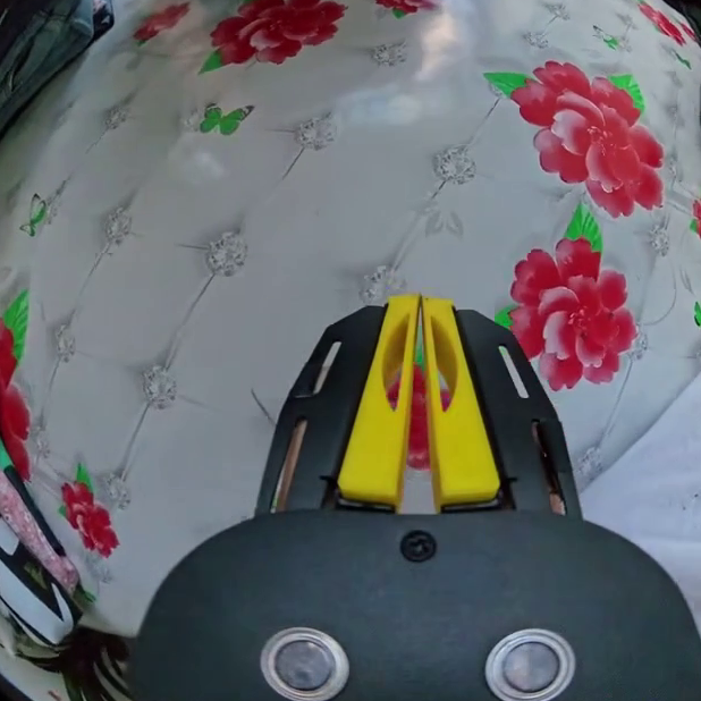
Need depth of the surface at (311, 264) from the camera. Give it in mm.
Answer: It's about 223 millimetres away.
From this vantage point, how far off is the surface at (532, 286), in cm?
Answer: Somewhere near 21.2 centimetres.
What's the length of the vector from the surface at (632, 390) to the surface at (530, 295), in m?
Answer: Best guess: 0.135 metres.
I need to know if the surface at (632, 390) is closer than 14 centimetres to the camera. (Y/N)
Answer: N
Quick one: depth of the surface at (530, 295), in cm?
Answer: The camera is 21.3 centimetres from the surface at (530, 295).
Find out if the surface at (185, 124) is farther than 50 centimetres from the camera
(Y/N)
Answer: N
